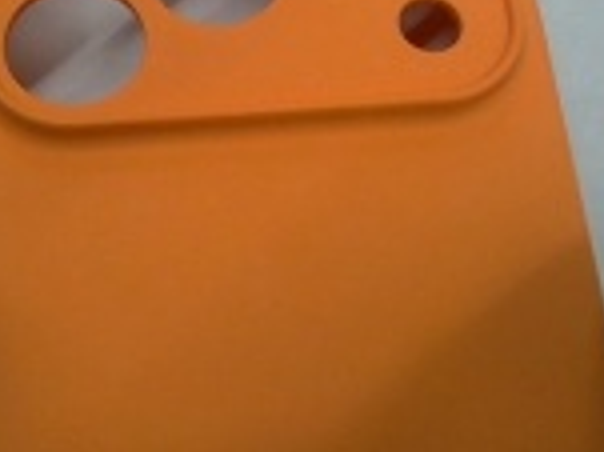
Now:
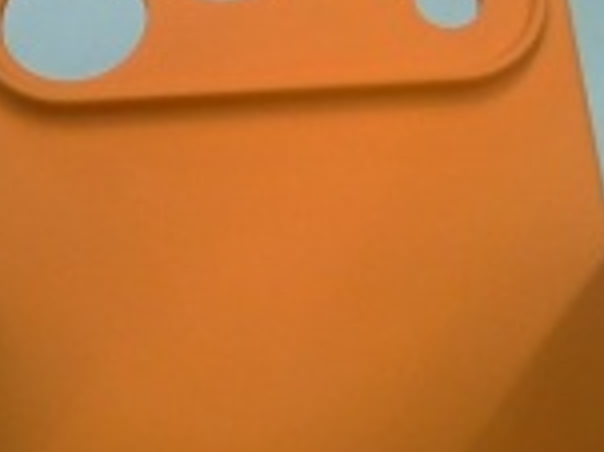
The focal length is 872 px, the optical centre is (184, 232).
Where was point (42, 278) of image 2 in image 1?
moved
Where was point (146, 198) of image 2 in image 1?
moved
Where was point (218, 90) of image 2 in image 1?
moved
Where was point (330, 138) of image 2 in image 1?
moved
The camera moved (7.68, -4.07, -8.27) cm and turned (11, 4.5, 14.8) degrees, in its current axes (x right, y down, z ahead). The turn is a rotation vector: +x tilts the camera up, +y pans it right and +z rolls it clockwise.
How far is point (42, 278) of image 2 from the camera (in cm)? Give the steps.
In image 1: it moved, so can't triangulate
Depth by eye ≈ 8.6 cm
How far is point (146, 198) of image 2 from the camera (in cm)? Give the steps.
In image 1: it moved, so can't triangulate
Depth by eye ≈ 8.8 cm
